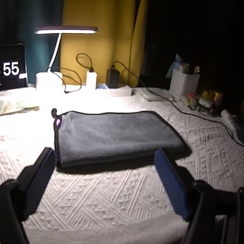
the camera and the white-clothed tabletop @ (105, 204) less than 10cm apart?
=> no
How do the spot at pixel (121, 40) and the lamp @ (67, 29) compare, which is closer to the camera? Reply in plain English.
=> In this photo, of the spot at pixel (121, 40) and the lamp @ (67, 29), the one closer to the camera is the lamp @ (67, 29).
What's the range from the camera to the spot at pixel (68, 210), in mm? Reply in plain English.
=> The estimated depth of the spot at pixel (68, 210) from the camera is 222mm.
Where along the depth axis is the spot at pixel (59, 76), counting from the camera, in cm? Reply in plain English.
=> The spot at pixel (59, 76) lies at roughly 52.3cm from the camera.
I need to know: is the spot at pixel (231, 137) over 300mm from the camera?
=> yes
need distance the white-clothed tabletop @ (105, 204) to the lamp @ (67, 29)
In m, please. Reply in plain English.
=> The white-clothed tabletop @ (105, 204) and the lamp @ (67, 29) are 0.370m apart.
